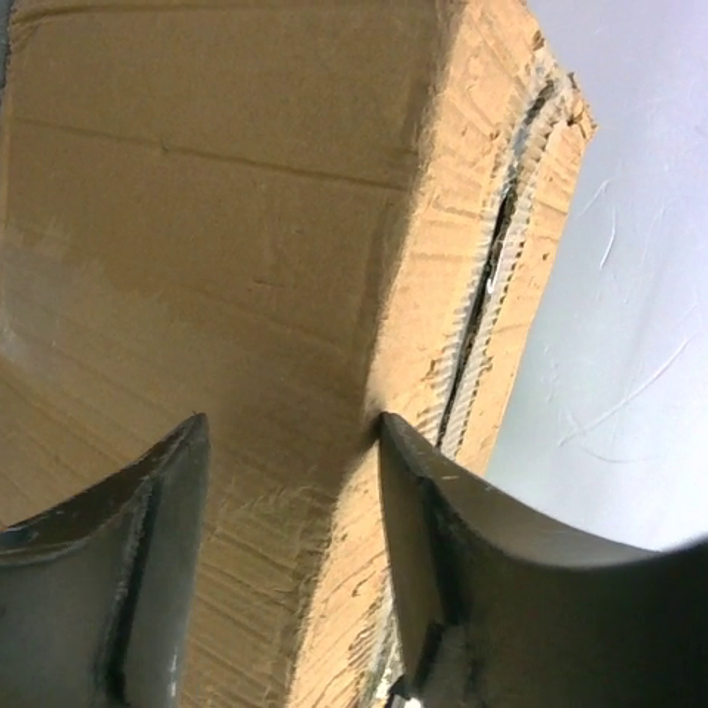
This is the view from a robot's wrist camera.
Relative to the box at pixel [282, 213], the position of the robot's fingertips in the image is lower.
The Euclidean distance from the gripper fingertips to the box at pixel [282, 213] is 2 in.
